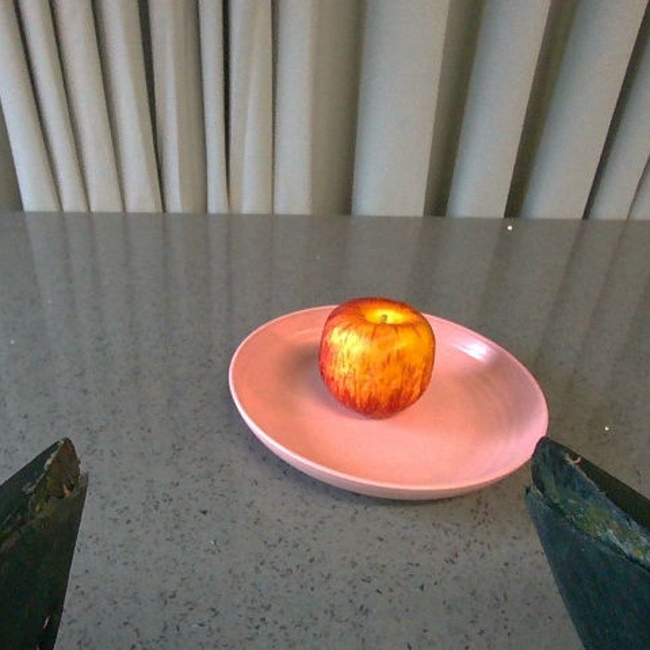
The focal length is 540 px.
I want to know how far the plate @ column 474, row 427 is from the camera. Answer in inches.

13.1 inches.

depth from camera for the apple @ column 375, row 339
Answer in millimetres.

311 millimetres.

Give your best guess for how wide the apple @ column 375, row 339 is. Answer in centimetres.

6.8 centimetres.

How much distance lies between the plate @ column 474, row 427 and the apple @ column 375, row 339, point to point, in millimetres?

89 millimetres.

